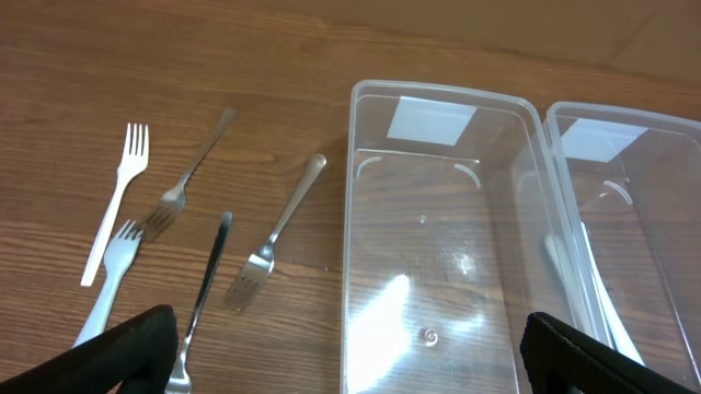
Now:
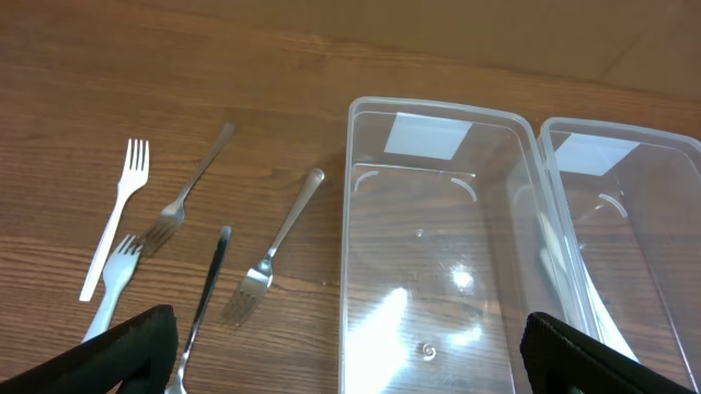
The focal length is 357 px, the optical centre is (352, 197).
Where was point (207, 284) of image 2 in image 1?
[208, 269]
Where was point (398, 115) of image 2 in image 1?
[401, 99]
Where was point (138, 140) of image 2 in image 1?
[137, 125]
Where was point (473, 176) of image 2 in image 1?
[477, 162]
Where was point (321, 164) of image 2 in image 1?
[323, 150]
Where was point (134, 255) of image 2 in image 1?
[134, 240]
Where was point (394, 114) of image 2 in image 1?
[398, 98]
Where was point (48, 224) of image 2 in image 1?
[48, 209]
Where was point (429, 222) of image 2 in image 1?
[432, 208]
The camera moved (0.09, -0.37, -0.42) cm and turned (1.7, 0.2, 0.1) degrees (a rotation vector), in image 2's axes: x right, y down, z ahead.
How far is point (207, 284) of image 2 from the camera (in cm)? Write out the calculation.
Match in image 1: (208, 269)
Lens distortion: small
With the camera's turn undone = (208, 269) rotated by (-1.7, -0.2, -0.1) degrees = (206, 280)
Shift in y = 280 - 284 = -4 px, too small to triangulate
Depth by eye ≈ 33.7 cm
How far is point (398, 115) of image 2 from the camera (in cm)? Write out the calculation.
Match in image 1: (401, 99)
Lens distortion: small
With the camera's turn undone = (401, 99) rotated by (-1.7, -0.2, -0.1) degrees = (399, 110)
Shift in y = 110 - 115 = -5 px, too small to triangulate
Depth by eye ≈ 36.1 cm
